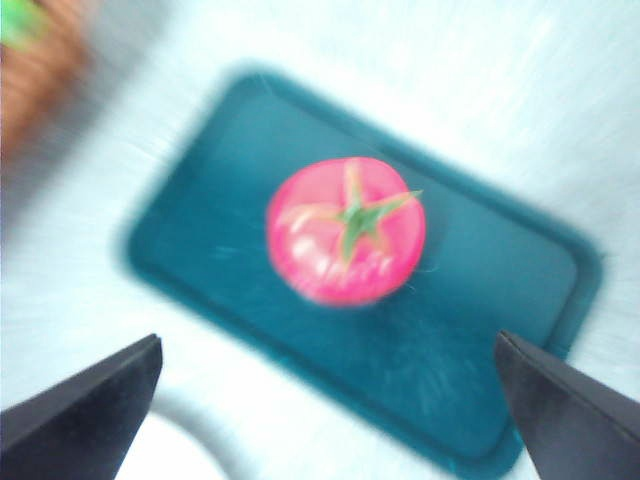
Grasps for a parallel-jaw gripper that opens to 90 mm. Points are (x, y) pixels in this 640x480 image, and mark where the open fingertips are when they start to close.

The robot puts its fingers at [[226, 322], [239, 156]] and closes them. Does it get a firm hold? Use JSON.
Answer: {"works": false, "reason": "misses"}

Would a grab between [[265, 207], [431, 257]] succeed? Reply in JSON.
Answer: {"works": true}

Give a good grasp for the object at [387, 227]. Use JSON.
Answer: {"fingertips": [[259, 236], [433, 241]]}

